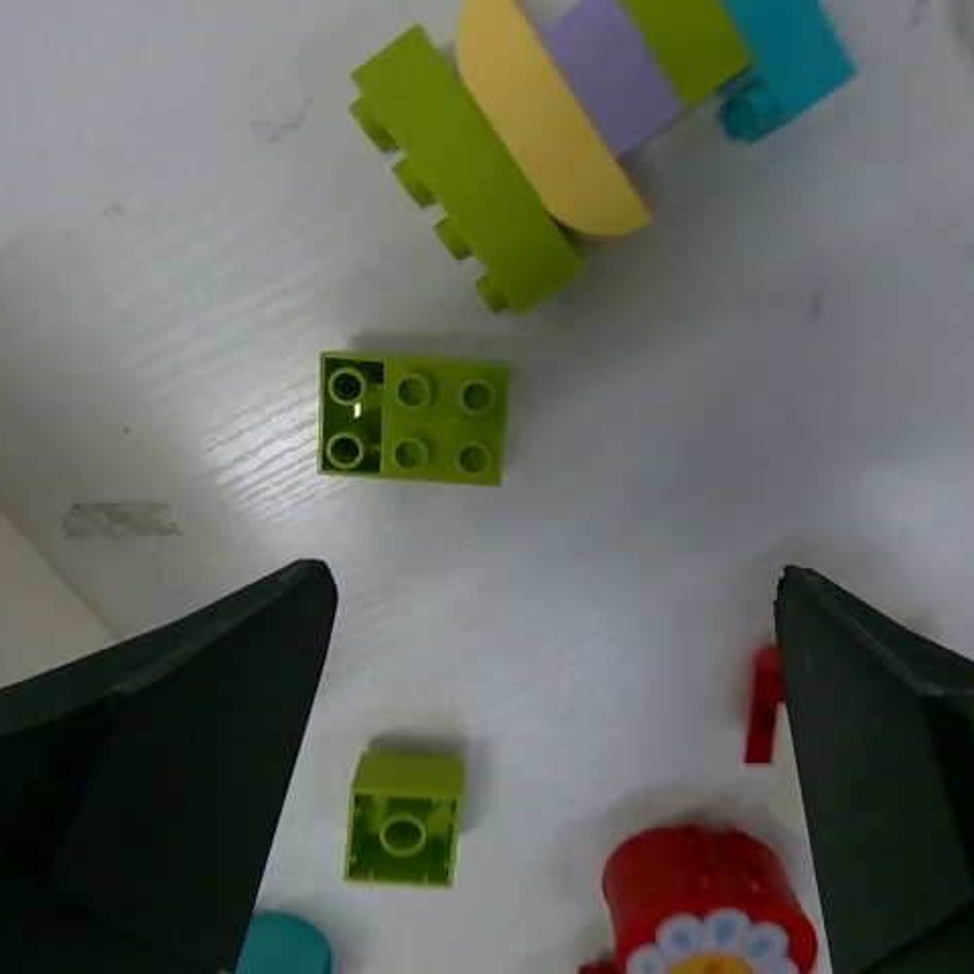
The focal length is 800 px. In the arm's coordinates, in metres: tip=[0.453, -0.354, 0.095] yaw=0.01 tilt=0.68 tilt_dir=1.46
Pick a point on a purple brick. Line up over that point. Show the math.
Purple brick: pixel (595, 41)
Going straight down, the gripper lands at: (526, 494)
Error right in the image ≈ 0.015 m
Error up in the image ≈ 0.109 m
Image right, in the arm's axes = (cos(yaw), sin(yaw)) = (cos(0.01), sin(0.01)) = (1.000, 0.010)
Image up, in the arm's axes = (-sin(yaw), cos(yaw)) = (-0.010, 1.000)
Move = error right × image right + error up × image up = 0.015 × (1.000, 0.010) + 0.109 × (-0.010, 1.000) = (0.014, 0.109) m
New position = tip + move = (0.453, -0.354) + (0.014, 0.109) = (0.467, -0.245) m
Length of the move = √(0.014² + 0.109²) = 0.110 m
Lined up already (within 0.02 m)? 0.110 ≥ 0.02, so no
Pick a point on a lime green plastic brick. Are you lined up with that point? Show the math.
Lime green plastic brick: pixel (414, 106)
Going straight down, the gripper lands at: (526, 494)
Error right in the image ≈ -0.025 m
Error up in the image ≈ 0.094 m
Image right, in the arm's axes = (cos(yaw), sin(yaw)) = (cos(0.01), sin(0.01)) = (1.000, 0.010)
Image up, in the arm's axes = (-sin(yaw), cos(yaw)) = (-0.010, 1.000)
Move = error right × image right + error up × image up = -0.025 × (1.000, 0.010) + 0.094 × (-0.010, 1.000) = (-0.026, 0.094) m
New position = tip + move = (0.453, -0.354) + (-0.026, 0.094) = (0.427, -0.260) m
Length of the move = √((-0.026)² + 0.094²) = 0.098 m
Lined up (within 0.02 m)? 0.098 ≥ 0.02, so no
